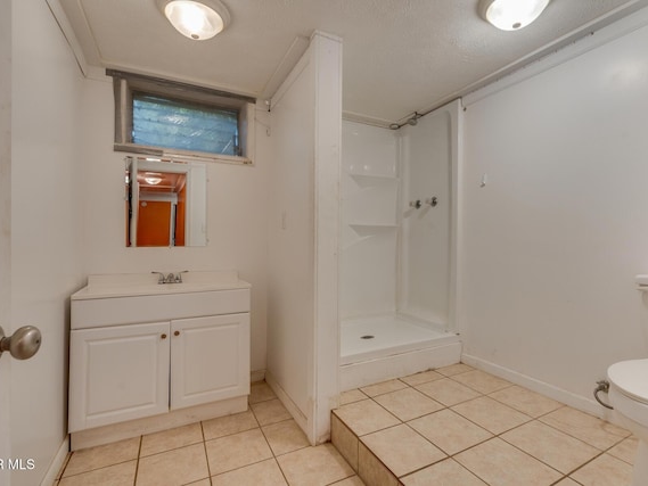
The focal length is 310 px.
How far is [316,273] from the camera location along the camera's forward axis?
1.72 meters

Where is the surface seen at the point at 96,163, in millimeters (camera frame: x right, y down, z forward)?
(-1473, -519, 2112)

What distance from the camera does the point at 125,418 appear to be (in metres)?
1.78

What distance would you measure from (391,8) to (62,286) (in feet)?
7.12

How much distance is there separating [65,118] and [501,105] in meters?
2.68

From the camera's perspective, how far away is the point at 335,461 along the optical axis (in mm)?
1585

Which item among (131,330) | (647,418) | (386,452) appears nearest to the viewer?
(647,418)

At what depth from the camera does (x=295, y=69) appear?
6.55ft

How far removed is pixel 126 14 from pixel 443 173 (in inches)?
93.5

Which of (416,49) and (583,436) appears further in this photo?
(416,49)

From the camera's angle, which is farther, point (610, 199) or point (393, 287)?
point (393, 287)

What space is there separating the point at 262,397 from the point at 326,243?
131 cm

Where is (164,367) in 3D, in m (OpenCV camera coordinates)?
(-0.92, 0.72, 1.88)

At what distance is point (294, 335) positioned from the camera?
200cm

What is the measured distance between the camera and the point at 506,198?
213 cm

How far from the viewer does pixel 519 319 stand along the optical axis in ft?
6.66

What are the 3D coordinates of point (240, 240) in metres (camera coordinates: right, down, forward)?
(-0.65, -0.02, 2.50)

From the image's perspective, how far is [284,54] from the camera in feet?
6.30

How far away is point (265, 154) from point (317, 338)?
1550 mm

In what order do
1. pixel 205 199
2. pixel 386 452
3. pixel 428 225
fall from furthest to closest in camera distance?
pixel 428 225, pixel 205 199, pixel 386 452

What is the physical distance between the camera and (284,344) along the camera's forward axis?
2.17 m

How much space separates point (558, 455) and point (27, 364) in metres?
2.25

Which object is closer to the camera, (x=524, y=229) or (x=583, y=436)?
(x=583, y=436)
